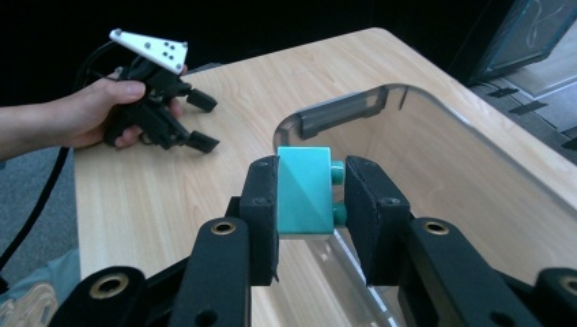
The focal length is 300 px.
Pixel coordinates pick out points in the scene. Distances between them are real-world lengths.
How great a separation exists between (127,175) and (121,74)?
124 millimetres

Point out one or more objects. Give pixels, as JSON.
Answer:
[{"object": "clear container", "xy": [434, 164]}]

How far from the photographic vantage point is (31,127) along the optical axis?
332mm

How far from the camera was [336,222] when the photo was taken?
0.100 m

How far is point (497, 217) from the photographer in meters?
0.250

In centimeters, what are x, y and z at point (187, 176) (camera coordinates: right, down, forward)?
(-12.7, 1.7, 37.6)

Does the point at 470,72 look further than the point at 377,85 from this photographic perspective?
Yes

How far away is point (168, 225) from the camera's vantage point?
333 millimetres

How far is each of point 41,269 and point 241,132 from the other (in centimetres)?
32.4

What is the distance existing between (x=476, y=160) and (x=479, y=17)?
1236 mm

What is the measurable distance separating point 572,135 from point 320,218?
1.745m

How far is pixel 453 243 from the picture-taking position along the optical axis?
63mm

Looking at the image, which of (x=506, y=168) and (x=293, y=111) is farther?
(x=293, y=111)

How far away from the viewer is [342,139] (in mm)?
305

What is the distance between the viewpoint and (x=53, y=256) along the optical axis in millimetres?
967

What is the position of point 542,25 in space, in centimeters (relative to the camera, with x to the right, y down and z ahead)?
(118.7, -64.3, 137.0)

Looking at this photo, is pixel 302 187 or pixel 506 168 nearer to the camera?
pixel 302 187

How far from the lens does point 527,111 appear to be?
1.404 meters
